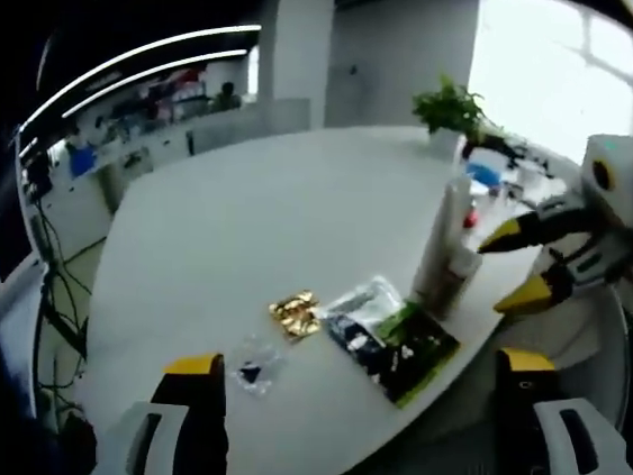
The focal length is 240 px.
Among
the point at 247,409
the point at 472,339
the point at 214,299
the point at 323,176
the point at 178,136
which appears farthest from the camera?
the point at 178,136

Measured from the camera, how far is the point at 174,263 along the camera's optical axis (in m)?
0.380

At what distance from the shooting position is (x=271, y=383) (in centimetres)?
22.0

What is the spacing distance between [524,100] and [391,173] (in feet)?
6.188

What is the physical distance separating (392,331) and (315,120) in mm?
2940

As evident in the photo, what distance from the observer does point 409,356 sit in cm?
23.2

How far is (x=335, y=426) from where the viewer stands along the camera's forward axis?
0.179 m

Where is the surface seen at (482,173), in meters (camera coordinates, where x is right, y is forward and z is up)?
(0.504, 0.590, 0.211)

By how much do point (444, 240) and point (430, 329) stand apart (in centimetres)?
12.0

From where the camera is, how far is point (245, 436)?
16.9cm

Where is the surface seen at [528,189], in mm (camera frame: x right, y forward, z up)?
(862, 681, 225)

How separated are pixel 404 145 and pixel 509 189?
0.541 metres

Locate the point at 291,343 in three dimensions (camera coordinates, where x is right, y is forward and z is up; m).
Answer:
(-0.032, 0.261, -0.123)

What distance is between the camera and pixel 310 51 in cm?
208.4

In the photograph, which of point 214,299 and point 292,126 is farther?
point 292,126

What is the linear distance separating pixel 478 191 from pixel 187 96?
4.865 metres

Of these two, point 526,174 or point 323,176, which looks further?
point 526,174

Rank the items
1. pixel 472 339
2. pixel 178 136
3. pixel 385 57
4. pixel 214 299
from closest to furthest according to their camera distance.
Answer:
pixel 472 339 → pixel 214 299 → pixel 178 136 → pixel 385 57

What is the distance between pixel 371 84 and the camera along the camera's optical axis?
248.3cm

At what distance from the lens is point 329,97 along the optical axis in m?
3.008

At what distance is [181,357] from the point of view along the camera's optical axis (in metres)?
0.239

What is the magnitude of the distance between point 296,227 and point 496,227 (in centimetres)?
45.9

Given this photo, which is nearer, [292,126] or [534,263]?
[534,263]
